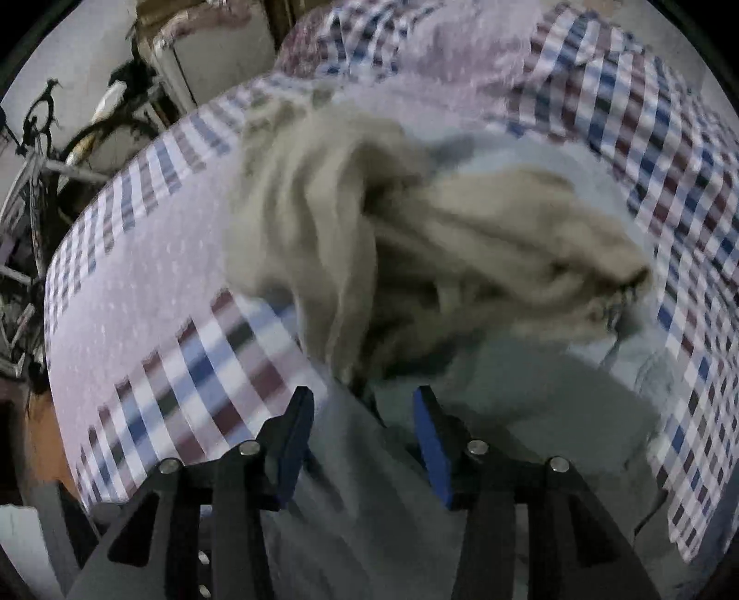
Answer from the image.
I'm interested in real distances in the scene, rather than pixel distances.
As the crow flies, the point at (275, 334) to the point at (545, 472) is 8.1 inches.
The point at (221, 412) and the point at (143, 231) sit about 11.7 inches from each other.
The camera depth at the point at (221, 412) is 7.8 inches.
